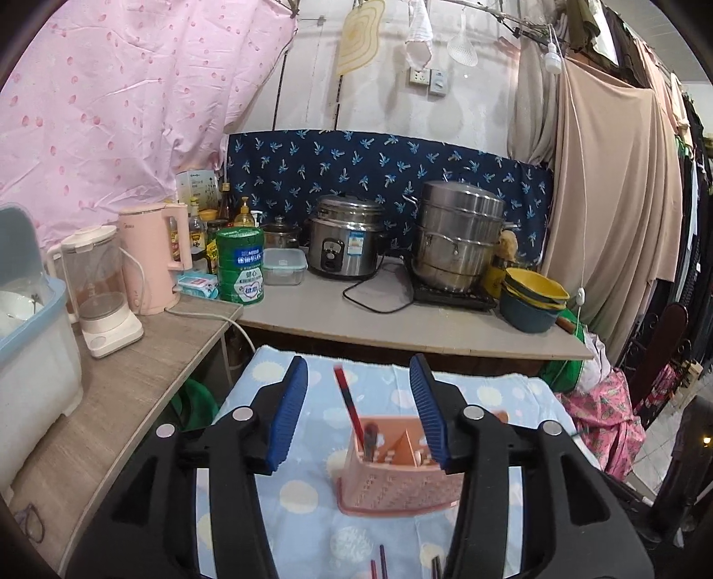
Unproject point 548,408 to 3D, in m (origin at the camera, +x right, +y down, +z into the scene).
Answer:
(0.422, 0.263, 0.453)

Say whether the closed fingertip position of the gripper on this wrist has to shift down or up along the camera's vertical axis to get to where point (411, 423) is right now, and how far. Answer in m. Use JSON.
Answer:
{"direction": "down", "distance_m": 0.108}

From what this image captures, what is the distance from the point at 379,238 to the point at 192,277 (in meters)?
0.609

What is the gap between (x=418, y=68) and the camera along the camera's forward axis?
74.2cm

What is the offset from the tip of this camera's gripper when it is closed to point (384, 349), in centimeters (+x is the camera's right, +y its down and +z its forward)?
(6.4, 10.8, 50.6)

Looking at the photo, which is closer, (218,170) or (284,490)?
(284,490)

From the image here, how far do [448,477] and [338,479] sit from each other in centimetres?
15.8

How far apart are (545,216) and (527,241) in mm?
152

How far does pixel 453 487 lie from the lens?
9.39 inches

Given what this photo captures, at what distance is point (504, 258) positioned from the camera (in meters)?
0.884

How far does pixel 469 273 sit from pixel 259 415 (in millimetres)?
796

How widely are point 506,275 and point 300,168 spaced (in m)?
0.871

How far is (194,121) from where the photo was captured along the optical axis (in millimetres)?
717

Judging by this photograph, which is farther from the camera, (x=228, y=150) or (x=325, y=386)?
(x=228, y=150)

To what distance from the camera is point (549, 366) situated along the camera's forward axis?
0.794 meters

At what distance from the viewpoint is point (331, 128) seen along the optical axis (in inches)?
41.12

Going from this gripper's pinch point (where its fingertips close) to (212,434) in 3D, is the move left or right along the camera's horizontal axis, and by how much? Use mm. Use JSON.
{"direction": "left", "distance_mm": 43}

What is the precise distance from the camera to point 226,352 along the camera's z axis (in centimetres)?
66.0

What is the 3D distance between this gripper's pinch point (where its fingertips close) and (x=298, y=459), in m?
0.290

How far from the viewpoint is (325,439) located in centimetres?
36.3

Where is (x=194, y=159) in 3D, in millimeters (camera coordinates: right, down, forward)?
(-628, -503, 839)

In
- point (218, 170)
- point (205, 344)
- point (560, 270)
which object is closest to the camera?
point (205, 344)

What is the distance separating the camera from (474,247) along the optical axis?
0.733m

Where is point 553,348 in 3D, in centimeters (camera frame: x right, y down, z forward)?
(58.0, 17.5, 64.7)

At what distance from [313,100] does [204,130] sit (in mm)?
496

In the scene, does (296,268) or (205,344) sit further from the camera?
(296,268)

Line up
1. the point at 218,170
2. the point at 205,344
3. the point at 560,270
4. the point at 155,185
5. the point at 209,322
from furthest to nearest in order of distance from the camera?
the point at 218,170
the point at 560,270
the point at 155,185
the point at 209,322
the point at 205,344
